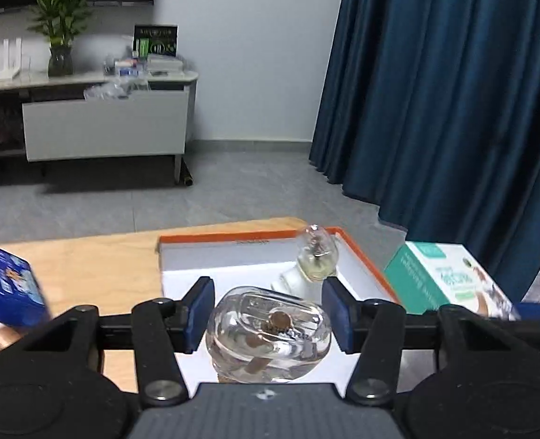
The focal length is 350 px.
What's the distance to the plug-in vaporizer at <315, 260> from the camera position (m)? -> Its depth is about 0.342 m.
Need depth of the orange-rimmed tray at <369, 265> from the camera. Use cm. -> 40.1 cm from the camera.
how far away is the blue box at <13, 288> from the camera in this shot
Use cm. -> 26.2 cm from the camera.
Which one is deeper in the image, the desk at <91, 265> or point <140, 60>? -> I'd go with point <140, 60>.
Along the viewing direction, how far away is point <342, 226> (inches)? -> 54.2 in from the camera.
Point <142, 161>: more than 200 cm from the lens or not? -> no
